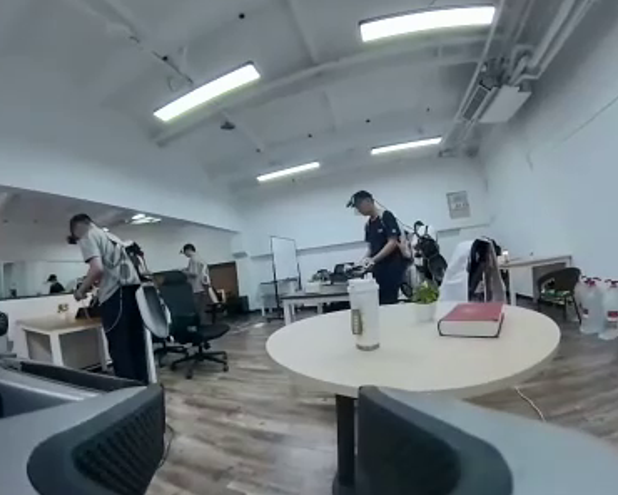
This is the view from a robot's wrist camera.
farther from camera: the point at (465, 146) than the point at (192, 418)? yes
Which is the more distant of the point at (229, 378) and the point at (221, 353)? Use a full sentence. Between the point at (229, 378) and the point at (221, 353), the more distant from the lens is the point at (221, 353).
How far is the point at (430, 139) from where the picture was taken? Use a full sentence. From the lens, the point at (430, 139) is about 4.16 meters away.
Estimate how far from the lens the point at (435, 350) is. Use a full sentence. The estimated depth of the point at (435, 350) from the camera is 0.64 meters.
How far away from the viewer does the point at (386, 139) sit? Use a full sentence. The estimated depth of the point at (386, 139) from the camera is 4.83 meters.
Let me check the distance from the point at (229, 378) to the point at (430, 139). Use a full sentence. The actual distance between the point at (229, 378) and the point at (430, 139) is close to 4.67 meters.
